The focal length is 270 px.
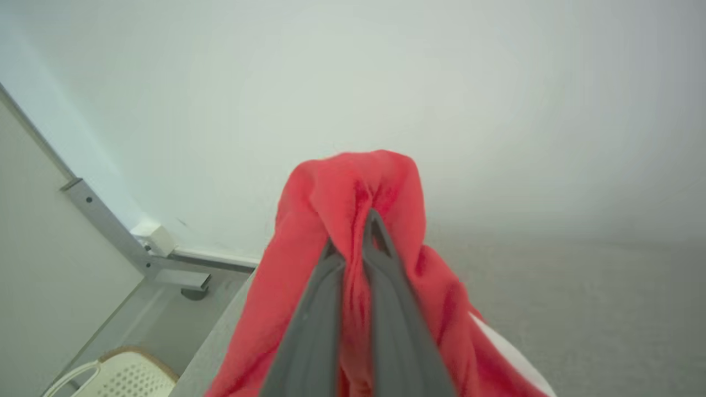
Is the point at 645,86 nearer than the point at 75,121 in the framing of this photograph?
Yes

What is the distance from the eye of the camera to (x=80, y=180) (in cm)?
53.7

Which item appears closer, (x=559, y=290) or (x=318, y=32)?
(x=559, y=290)

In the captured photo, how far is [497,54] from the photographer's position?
0.964ft

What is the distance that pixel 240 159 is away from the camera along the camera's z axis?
49.3cm

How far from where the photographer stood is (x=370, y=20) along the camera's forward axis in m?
0.310

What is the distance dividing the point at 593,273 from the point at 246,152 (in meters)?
0.515

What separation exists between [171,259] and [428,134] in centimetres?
76.2

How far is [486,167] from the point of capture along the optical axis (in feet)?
1.225

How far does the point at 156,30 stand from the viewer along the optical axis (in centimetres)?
38.5

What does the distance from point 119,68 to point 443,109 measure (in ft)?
1.798

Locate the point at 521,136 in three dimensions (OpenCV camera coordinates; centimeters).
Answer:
(21.4, -9.5, 33.6)

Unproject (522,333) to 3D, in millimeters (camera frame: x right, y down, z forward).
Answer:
(138, 101, 215)

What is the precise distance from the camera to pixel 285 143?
17.52 inches

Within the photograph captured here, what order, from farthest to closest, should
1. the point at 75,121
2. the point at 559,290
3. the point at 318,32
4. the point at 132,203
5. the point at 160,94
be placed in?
the point at 132,203
the point at 75,121
the point at 160,94
the point at 318,32
the point at 559,290

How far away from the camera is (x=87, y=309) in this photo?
1.896ft

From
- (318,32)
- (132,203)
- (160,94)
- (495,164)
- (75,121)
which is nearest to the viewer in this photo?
(318,32)

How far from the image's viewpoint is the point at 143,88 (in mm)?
457

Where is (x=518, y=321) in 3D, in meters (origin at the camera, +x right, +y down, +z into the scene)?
(0.141, 0.095, 0.225)

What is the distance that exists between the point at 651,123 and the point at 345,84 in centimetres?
36.6

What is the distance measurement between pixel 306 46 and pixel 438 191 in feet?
0.914

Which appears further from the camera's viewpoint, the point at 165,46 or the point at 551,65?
the point at 165,46

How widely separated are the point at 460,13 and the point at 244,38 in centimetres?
28.0
